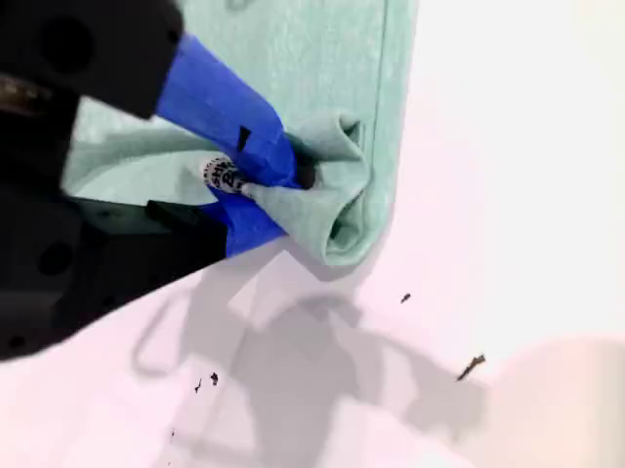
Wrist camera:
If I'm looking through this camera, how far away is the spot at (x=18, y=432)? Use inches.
7.1
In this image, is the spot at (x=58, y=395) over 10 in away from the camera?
no
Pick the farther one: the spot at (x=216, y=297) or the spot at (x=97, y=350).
spot at (x=97, y=350)
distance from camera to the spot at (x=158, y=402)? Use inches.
5.7
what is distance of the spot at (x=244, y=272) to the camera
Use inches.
5.6
